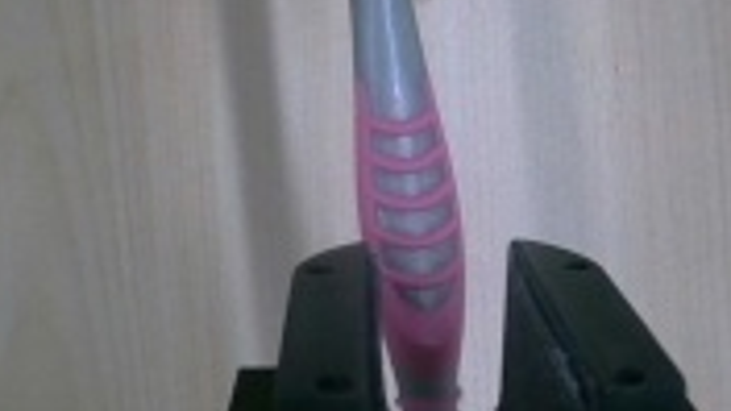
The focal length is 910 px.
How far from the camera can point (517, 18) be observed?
0.19 metres

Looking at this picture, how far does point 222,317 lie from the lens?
177 mm

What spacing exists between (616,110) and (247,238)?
0.08 metres

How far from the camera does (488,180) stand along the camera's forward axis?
0.19 meters

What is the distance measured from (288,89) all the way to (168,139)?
26mm

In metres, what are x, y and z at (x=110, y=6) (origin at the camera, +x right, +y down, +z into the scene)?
(-0.050, -0.039, 0.179)

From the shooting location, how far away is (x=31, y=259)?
17.5 cm

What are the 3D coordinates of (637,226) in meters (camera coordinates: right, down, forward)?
(0.056, 0.005, 0.188)

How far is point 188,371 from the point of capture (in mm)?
176

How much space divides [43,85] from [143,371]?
59mm

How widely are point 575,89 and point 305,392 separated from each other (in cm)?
12.8

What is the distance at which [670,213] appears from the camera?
189 mm

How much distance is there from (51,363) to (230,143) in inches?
2.18

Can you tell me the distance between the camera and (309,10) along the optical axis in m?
0.18

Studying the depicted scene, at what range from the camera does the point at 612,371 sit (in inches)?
3.00

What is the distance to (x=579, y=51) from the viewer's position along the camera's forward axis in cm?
18.9

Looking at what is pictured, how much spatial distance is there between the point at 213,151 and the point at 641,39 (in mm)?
91

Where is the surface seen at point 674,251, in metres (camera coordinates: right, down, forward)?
(0.064, 0.010, 0.188)
